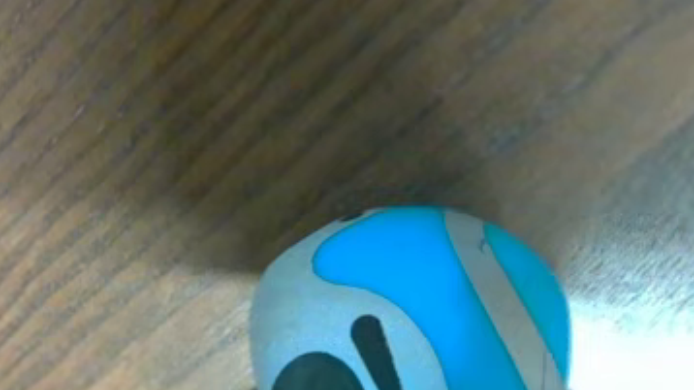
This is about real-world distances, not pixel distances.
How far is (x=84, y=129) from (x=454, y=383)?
8.4 cm

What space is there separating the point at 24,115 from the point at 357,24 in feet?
0.207

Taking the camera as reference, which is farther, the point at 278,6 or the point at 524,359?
the point at 278,6

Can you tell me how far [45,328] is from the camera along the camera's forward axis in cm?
13.2

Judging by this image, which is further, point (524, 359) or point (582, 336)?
point (582, 336)

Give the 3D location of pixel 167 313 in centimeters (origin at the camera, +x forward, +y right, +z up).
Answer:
(12.7, -3.5, -2.3)

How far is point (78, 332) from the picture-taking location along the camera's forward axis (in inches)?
5.16

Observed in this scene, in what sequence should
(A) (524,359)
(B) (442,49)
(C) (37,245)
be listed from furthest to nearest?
(C) (37,245) > (B) (442,49) > (A) (524,359)

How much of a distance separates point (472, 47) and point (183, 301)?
2.86 inches

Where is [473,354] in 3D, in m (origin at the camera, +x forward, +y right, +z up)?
(0.070, 0.014, -0.018)

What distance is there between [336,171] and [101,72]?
0.045 meters

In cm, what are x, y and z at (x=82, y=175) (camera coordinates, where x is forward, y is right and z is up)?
(12.1, -4.8, 0.4)

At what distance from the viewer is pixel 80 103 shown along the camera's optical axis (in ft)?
0.385

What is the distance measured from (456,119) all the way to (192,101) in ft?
0.152

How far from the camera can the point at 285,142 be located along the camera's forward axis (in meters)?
0.114

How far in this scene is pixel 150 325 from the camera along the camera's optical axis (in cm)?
12.8

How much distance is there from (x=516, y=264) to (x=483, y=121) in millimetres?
36

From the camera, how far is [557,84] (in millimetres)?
103

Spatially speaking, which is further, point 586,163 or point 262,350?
point 586,163

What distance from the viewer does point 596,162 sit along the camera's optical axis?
10.6cm

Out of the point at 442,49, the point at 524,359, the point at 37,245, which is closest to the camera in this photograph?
the point at 524,359

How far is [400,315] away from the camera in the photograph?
73mm

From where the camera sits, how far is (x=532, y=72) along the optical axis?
0.104 metres
